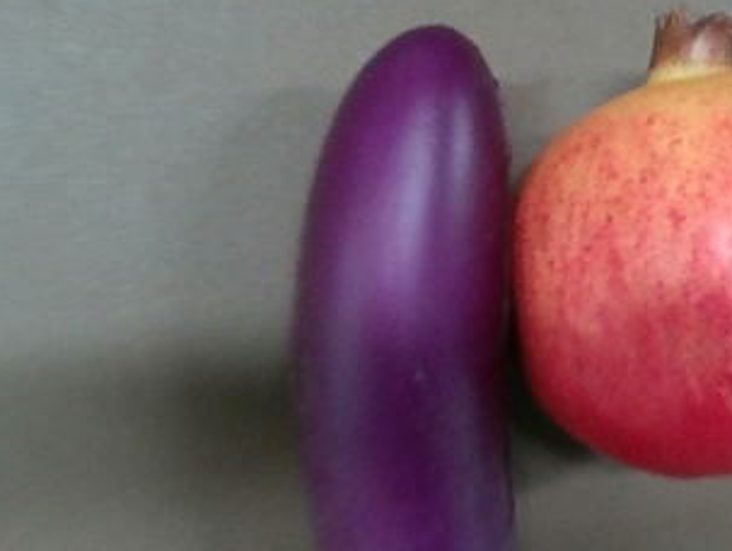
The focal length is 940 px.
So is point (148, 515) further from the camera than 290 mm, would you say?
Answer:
No.
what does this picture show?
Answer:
a shiny purple eggplant and a red pomegranate sitting side by side on a plain gray surface.
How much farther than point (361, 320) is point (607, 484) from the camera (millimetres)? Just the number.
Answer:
43
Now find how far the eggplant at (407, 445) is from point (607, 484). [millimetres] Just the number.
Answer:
66
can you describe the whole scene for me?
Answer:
a glossy purple eggplant stands upright in the frame, with its lower end cut off by the bottom edge. right beside it is a reddish-orange pomegranate with its crown at the top, partly cut off by the right edge. the background is a plain gray surface with some soft shadows.
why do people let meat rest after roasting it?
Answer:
resting helps the meat hold on to its juices when you slice it.
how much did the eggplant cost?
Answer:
can't tell from the photo
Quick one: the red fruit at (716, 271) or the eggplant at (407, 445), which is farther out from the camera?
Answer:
eggplant
